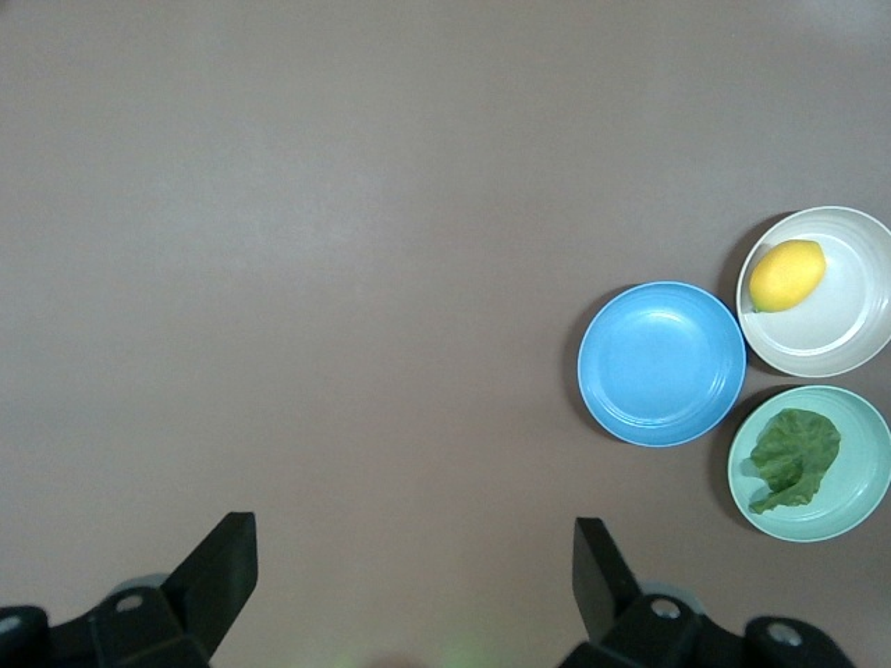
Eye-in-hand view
Q: If I'm setting the lemon down, will it need more room than the blue plate located at (x=663, y=348)?
A: yes
B: no
A: B: no
Q: Splitting the image down the middle, would the right piece hold more or less of the leaf than the left piece?
A: more
B: less
A: A: more
Q: With pixel rows counted downward from the top edge, which has the larger row number, the lemon or the leaf?
A: the leaf
B: the lemon
A: A: the leaf
Q: If a lid made to fit the blue plate located at (x=663, y=348) were put over the lemon, would it be too small?
A: yes
B: no
A: B: no
Q: Were the photo printed and hung upside down on a wall, which of the lemon or the leaf would be seen nearer the floor?
A: the lemon
B: the leaf
A: A: the lemon
